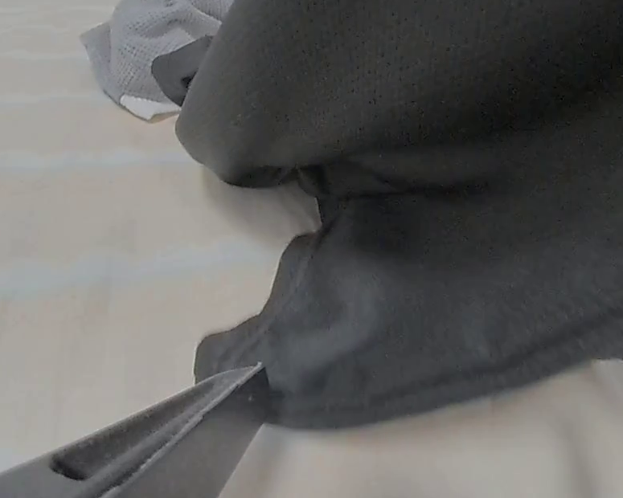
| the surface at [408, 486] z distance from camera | 11.3 centimetres |
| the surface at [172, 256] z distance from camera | 17.0 centimetres |
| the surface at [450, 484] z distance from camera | 11.3 centimetres |
